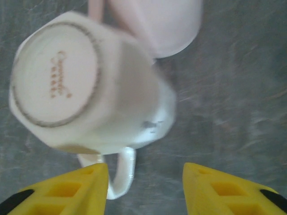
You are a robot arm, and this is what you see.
> how far is the pale pink mug near 157,22 from pixel 70,186 in real life
(Unit: centimetres)
11.7 centimetres
> Is it the pale pink mug near 157,22 or pixel 11,43 that's farther from the camera?
pixel 11,43
> Depth estimate for pixel 48,157, please. (Unit: centimetres)
20.0 centimetres
> Is it more than 32 centimetres from the camera to pixel 195,67?
no
> How much larger is the depth of pixel 279,109 than that of pixel 70,186? (Unit: centimetres)
7.7 centimetres
> Distance from camera to pixel 24,8 minus distance to pixel 179,33: what is it? (Unit: centimetres)
9.0 centimetres
